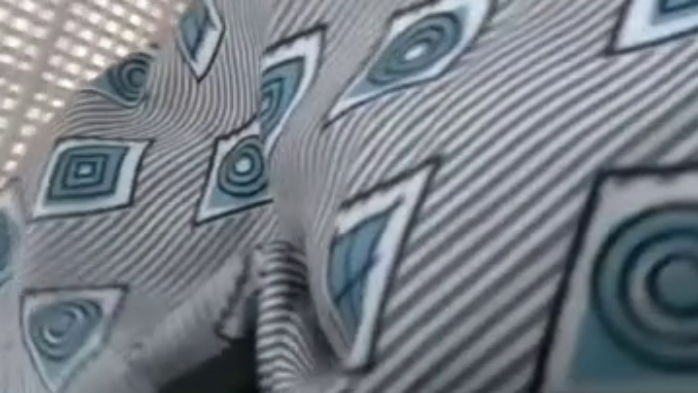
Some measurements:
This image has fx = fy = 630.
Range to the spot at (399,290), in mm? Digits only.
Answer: 68
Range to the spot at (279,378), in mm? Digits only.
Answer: 72
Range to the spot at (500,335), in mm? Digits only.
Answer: 59
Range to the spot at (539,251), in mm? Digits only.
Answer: 61
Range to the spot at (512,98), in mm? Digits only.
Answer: 70
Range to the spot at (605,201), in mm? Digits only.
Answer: 58
